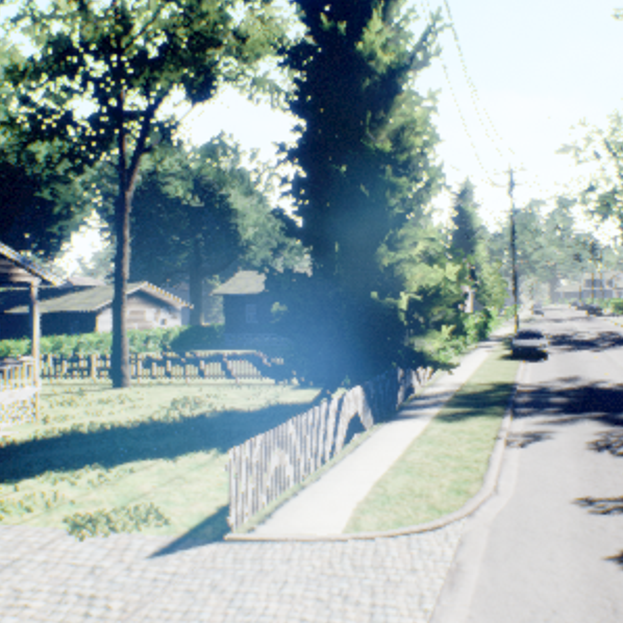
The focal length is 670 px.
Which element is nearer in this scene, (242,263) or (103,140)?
(103,140)

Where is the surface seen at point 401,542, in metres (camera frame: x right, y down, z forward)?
(1.28, 3.22, 9.41)

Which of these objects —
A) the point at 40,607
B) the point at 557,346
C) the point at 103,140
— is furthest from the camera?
the point at 557,346

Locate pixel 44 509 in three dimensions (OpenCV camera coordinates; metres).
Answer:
(-4.65, 3.45, 12.09)

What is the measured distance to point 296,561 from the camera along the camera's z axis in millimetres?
8922

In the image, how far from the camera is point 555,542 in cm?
918

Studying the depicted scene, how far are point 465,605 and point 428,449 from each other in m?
7.53

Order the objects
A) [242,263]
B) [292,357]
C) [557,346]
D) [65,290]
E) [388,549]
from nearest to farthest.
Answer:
[388,549] → [292,357] → [557,346] → [65,290] → [242,263]

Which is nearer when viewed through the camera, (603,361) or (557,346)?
(603,361)

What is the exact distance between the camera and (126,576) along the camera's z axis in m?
8.90

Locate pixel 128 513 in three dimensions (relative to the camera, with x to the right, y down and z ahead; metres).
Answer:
(-3.05, 3.38, 11.52)

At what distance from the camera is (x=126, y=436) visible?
734 inches

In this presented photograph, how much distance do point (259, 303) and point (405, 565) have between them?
49.1 meters

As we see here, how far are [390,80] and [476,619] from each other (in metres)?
16.7

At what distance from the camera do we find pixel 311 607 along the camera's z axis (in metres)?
7.55

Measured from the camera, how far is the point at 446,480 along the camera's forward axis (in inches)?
484

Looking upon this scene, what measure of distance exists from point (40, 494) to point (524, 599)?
935 centimetres

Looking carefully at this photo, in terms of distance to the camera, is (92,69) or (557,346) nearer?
(92,69)

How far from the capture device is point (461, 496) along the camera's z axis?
36.8ft

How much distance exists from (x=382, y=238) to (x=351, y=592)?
1362 centimetres

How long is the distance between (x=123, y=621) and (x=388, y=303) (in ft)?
41.8

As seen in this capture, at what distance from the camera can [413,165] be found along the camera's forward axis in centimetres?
2068

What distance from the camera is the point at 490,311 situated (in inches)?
2294
